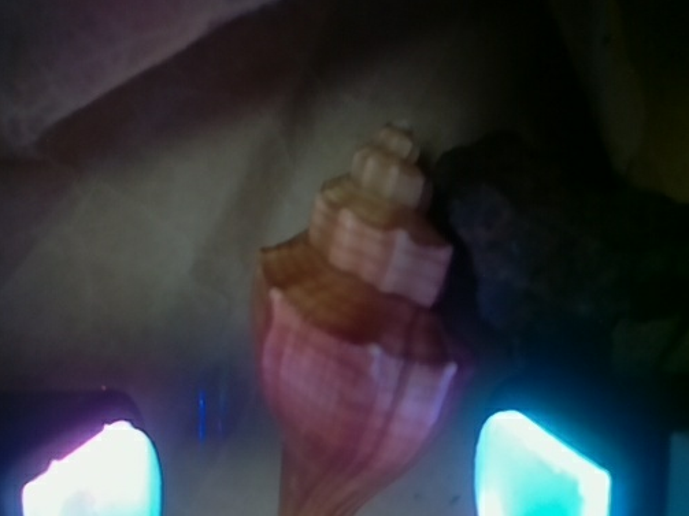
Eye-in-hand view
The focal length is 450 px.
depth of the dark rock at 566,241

5.8 cm

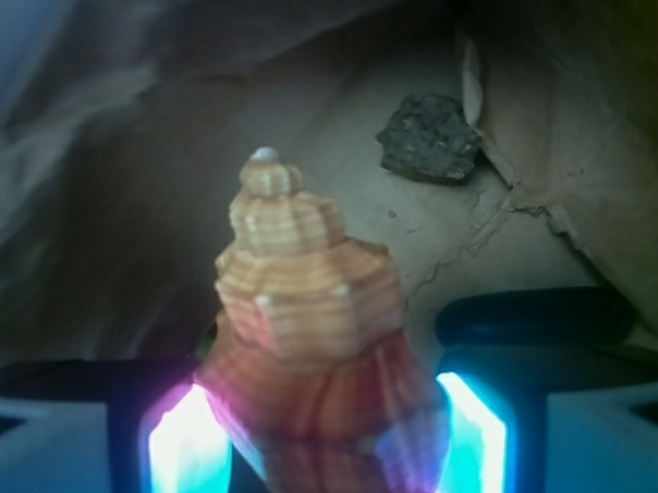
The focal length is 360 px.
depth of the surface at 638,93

13.3 cm

